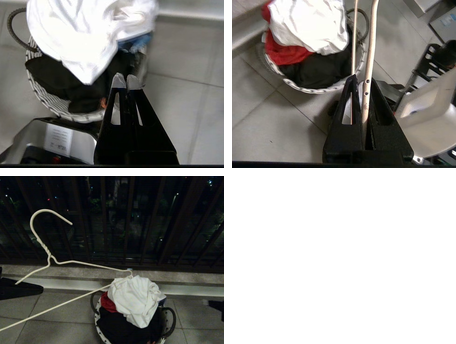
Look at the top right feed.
The camera sees the surface at 382,69 at a depth of 108.7 cm.
The surface at 401,77 has a depth from the camera of 114.7 cm.
The camera is separated from the surface at 382,15 by 122.4 cm.
The surface at 347,29 is at a depth of 61.5 cm.
In camera coordinates, the surface at 283,38 has a depth of 43.6 cm.
Looking through the camera, the surface at 405,80 is about 115.8 cm away.
